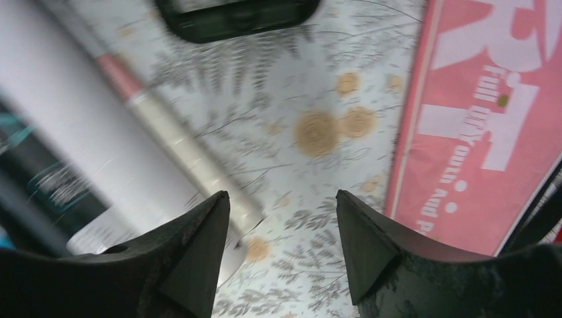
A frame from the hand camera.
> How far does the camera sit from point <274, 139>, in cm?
28.3 centimeters
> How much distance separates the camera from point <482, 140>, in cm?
27.0 centimeters
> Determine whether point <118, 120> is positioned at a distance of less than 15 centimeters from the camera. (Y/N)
N
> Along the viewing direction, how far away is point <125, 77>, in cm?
25.3 centimeters
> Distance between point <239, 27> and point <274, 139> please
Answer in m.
0.105 meters
